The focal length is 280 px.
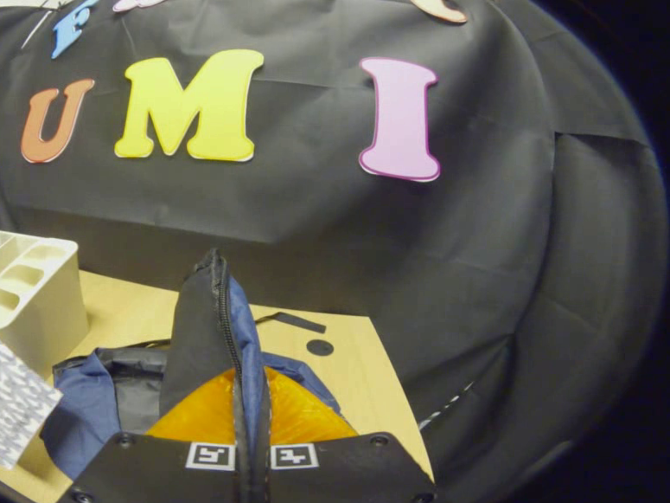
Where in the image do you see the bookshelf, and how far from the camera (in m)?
[35, 295], 0.202 m

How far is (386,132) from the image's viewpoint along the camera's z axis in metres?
0.498

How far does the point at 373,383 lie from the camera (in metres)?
0.461

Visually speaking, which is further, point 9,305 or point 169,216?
point 169,216

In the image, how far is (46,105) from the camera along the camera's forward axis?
0.395 metres

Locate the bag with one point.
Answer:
[97, 399]

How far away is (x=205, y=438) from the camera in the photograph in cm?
6.6

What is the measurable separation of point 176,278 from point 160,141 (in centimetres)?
37.0

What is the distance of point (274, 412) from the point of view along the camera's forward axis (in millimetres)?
92

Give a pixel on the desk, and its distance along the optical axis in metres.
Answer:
[364,372], 0.492 metres

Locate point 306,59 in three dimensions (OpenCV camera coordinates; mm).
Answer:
(-17, -460, 475)

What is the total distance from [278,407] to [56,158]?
88.2cm

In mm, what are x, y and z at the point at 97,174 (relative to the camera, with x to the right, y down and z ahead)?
(-556, -236, 491)

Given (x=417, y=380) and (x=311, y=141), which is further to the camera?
(x=417, y=380)

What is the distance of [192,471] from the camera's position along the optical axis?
0.148 feet

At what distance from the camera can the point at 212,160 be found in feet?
1.702

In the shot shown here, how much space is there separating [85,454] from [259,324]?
18.27 inches

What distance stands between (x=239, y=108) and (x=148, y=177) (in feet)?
0.879

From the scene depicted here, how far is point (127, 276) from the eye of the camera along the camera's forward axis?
585 mm

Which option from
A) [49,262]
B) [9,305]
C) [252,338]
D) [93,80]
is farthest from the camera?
[93,80]
